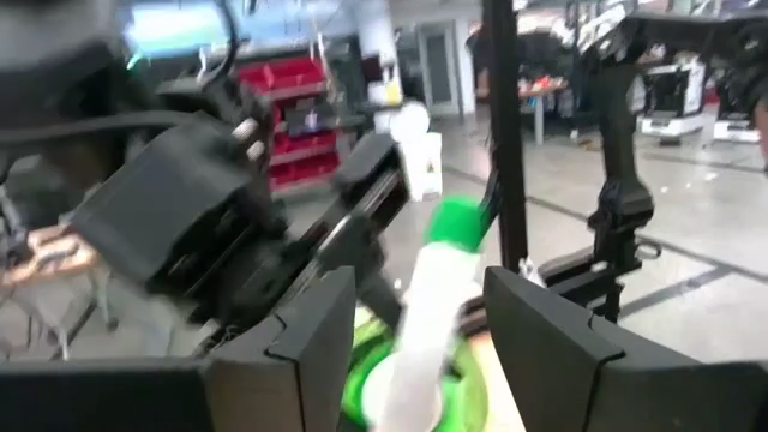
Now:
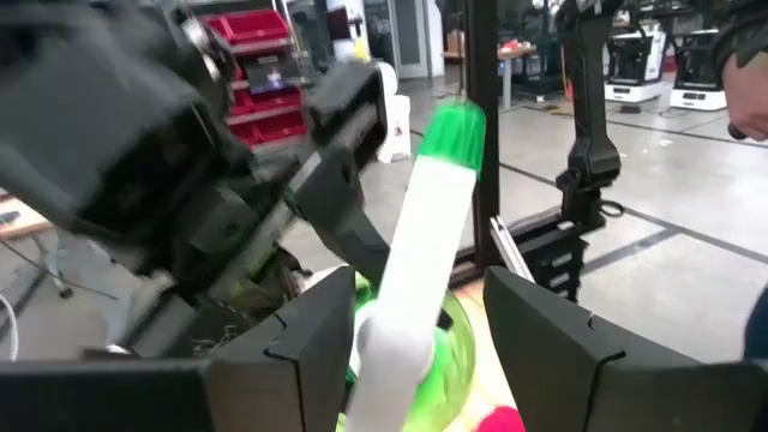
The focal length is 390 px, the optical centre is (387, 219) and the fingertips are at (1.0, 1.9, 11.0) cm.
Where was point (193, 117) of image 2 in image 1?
[238, 198]
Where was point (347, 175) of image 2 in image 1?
[368, 238]
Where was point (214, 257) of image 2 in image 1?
[253, 310]
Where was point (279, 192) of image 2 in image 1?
[308, 255]
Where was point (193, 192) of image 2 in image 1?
[236, 253]
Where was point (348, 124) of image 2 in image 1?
[369, 190]
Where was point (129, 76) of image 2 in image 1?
[192, 176]
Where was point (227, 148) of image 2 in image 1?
[265, 217]
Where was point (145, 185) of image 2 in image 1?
[198, 251]
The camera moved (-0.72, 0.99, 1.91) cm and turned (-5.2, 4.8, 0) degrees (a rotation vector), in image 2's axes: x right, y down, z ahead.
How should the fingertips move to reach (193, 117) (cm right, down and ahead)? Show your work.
Match in image 1: (238, 198)
Lens distortion: small
Corrected for the turn = (238, 198) rotated by (5.2, -4.8, 0) degrees = (198, 161)
Disparity in y = 161 − 117 = 44 px
Pixels from centre = 161 − 219 = -58 px
Depth = (focal length × move down − pixels from centre × move ahead) ÷ disparity = (390 × 0.99 − (-58) × 1.91) ÷ 44 = (386.1 − (-110.78)) ÷ 44 = 496.88 ÷ 44 = 11.3 cm
Right of the camera = (x − centre x) × depth ÷ focal length = (193 − 387) × 11.3 ÷ 390 = -5.6 cm
Down from the camera = (y − centre y) × depth ÷ focal length = (117 − 219) × 11.3 ÷ 390 = -3.0 cm
Offset = (right, down, depth) − fingertips = (-5.6, -3.0, 11.3) − (1.0, 1.9, 11.0) = (-6.6, -4.9, 0.3) cm
Would the fingertips close on that exact spot? no
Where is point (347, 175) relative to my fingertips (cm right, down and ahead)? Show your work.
Match in image 1: (368, 238)
Lens distortion: small
Corrected for the turn = (368, 238) rotated by (5.2, -4.8, 0) degrees = (335, 203)
Disparity in y = 203 − 175 = 28 px
Pixels from centre = 203 − 219 = -16 px
Depth = (focal length × move down − pixels from centre × move ahead) ÷ disparity = (390 × 0.99 − (-16) × 1.91) ÷ 28 = (386.1 − (-30.56)) ÷ 28 = 416.66 ÷ 28 = 14.9 cm
Right of the camera = (x − centre x) × depth ÷ focal length = (347 − 387) × 14.9 ÷ 390 = -1.5 cm
Down from the camera = (y − centre y) × depth ÷ focal length = (175 − 219) × 14.9 ÷ 390 = -1.7 cm
Offset = (right, down, depth) − fingertips = (-1.5, -1.7, 14.9) − (1.0, 1.9, 11.0) = (-2.5, -3.6, 3.9) cm
Would the fingertips close on that exact spot? no
